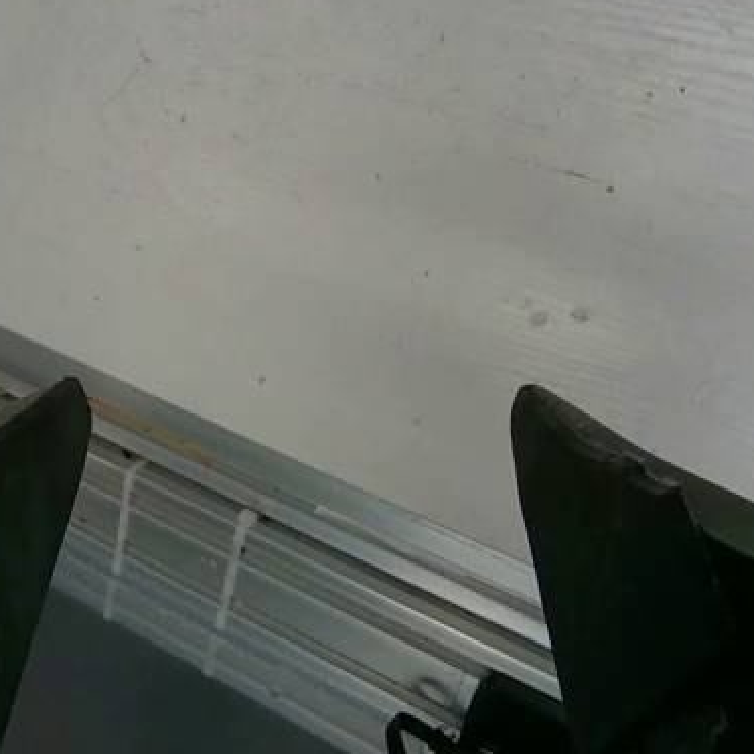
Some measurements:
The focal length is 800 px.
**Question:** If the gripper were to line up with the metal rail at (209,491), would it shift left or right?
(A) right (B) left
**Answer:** B

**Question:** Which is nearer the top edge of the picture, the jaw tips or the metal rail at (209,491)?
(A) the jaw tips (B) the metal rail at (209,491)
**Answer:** A

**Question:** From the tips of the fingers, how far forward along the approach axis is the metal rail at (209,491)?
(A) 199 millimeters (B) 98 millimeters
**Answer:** B

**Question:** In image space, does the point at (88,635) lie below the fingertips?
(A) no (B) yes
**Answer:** B

